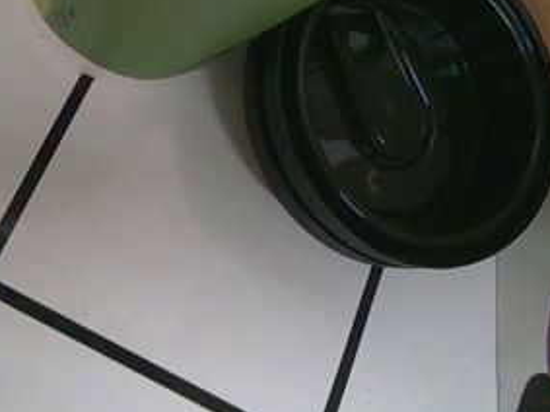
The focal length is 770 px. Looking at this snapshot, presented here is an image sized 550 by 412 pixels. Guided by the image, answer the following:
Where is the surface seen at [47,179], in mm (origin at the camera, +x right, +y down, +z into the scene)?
(-58, -6, 190)

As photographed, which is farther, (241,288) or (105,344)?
(241,288)

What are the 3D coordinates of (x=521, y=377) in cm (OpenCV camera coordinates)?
(6.7, 4.7, 23.6)

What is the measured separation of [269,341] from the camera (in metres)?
0.212

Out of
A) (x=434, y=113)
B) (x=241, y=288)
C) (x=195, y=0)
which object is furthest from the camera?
(x=434, y=113)

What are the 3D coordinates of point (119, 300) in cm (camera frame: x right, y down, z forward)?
(-3.9, 2.4, 19.4)

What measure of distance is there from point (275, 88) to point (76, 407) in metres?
0.091

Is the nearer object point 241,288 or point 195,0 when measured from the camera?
point 195,0

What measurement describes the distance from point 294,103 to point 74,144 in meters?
0.057

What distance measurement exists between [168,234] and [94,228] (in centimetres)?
2.0

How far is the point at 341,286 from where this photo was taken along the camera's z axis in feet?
0.739

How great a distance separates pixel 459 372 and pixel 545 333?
0.085 feet

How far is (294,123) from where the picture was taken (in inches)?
7.49

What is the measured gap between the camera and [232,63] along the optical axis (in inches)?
8.77

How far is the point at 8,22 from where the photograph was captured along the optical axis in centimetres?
19.3

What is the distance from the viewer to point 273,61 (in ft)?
0.631

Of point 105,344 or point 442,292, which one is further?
point 442,292

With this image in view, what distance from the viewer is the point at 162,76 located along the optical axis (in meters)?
0.194

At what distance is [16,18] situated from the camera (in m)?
0.194

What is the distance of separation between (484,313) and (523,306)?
1.2 centimetres

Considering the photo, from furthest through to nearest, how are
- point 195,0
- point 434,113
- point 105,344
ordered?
point 434,113 > point 105,344 > point 195,0

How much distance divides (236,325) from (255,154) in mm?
45

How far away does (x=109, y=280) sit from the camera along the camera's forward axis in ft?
0.635
